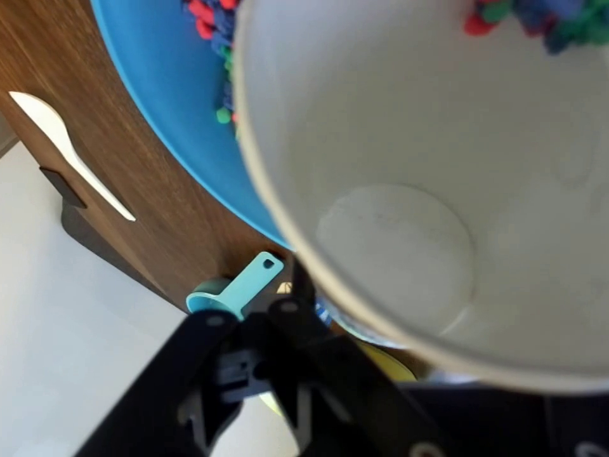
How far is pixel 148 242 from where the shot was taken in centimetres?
47.4

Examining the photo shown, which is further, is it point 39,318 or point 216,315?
point 39,318

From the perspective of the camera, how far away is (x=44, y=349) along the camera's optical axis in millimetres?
1511

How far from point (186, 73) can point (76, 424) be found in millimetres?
1597

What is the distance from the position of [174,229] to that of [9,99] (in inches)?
6.40

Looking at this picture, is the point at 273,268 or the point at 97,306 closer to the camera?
the point at 273,268

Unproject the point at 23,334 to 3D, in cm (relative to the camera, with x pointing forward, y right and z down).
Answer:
(150.4, -90.1, 34.0)

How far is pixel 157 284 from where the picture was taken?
0.568 meters

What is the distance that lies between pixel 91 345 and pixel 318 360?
167.9 centimetres

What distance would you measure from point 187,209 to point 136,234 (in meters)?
0.118

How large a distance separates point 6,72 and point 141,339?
56.83 inches

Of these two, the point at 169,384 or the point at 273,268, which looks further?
the point at 273,268

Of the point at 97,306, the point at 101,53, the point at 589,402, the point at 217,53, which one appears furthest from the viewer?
the point at 97,306

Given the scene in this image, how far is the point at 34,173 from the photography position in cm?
171.2

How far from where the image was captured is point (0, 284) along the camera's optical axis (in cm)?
153.6

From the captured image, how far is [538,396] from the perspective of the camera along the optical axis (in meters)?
0.092

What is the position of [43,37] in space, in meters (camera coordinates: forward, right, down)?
(0.286, -0.159, -0.116)

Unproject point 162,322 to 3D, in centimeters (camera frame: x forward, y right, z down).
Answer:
(169.7, -51.7, 34.1)

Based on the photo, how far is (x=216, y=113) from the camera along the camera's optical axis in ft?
0.643

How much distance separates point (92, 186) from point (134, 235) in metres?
0.068

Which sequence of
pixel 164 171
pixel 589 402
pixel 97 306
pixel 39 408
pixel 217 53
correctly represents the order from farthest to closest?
pixel 97 306, pixel 39 408, pixel 164 171, pixel 217 53, pixel 589 402

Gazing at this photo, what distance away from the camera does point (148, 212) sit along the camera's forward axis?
0.418m

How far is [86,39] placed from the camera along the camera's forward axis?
0.887ft
